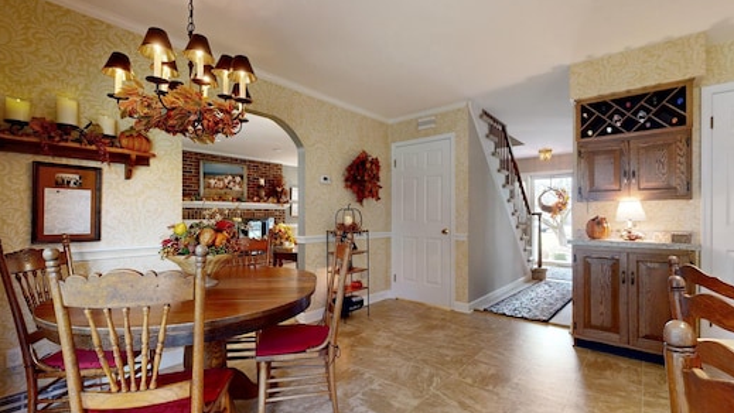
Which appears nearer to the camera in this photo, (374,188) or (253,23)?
(253,23)

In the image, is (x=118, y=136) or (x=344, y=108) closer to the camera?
(x=118, y=136)

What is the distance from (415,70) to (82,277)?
3.08m

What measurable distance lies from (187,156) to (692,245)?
8003 mm

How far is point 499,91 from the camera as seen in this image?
382 centimetres

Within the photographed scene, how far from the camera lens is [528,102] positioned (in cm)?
421

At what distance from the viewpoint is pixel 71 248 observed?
2.24 m

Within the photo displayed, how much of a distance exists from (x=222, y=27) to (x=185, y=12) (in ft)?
0.83

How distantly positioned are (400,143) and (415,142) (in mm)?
240

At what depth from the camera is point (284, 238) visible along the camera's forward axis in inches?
263

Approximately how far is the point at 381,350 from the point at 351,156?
8.03ft

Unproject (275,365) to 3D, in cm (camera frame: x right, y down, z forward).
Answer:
(-70, 122, 249)

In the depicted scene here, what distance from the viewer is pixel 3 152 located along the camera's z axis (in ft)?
6.60

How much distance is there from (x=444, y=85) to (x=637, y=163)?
6.45 feet

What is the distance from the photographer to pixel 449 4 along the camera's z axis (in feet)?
7.52

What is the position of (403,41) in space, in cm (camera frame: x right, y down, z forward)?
(31, -137, 278)

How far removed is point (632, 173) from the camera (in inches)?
112

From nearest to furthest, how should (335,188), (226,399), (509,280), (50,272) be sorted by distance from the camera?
(50,272) < (226,399) < (335,188) < (509,280)

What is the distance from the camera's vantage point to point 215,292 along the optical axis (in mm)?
1722

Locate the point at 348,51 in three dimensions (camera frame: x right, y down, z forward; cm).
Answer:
(-16, -136, 295)

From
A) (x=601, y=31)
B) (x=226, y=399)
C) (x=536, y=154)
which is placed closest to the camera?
(x=226, y=399)

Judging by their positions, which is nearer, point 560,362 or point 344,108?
point 560,362

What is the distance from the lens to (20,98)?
6.87 ft
